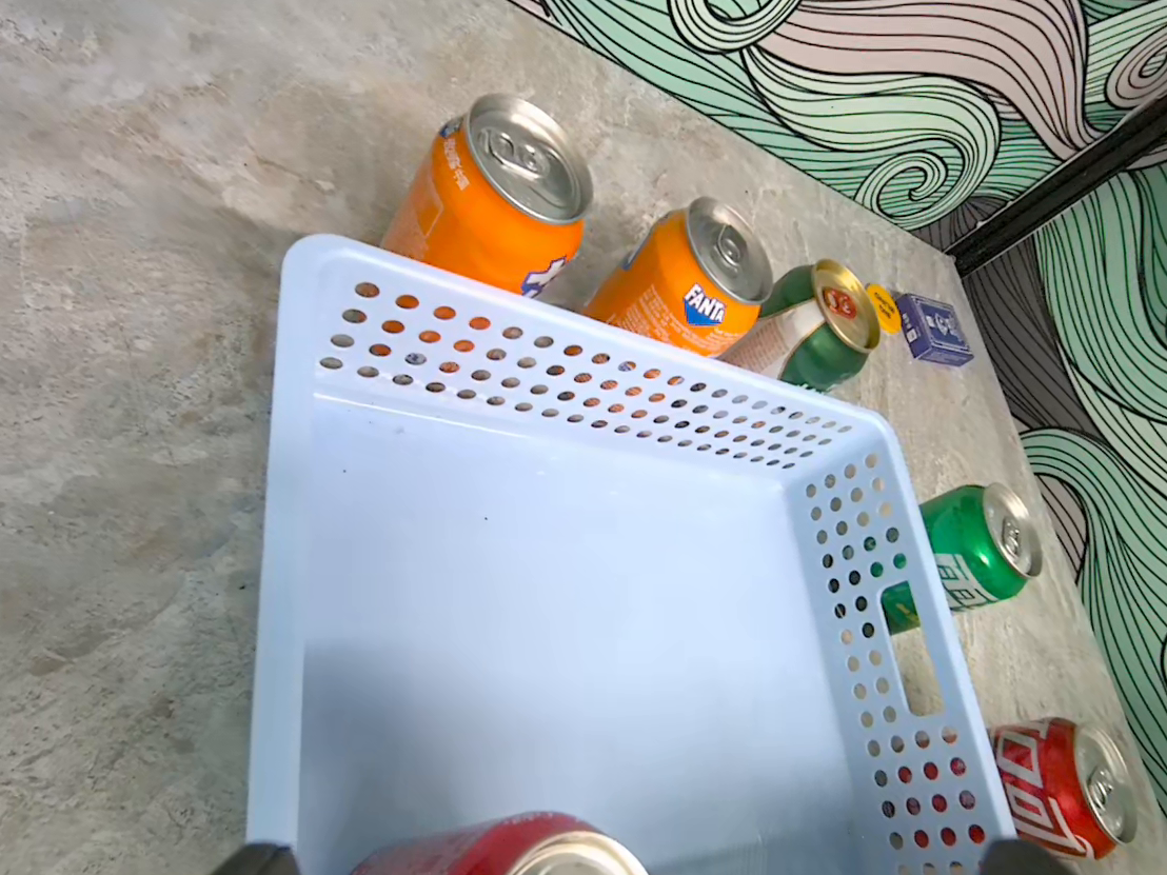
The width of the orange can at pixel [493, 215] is 6.2 centimetres.
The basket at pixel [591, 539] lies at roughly 35.7 centimetres from the camera.
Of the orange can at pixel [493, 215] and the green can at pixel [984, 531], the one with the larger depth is the green can.
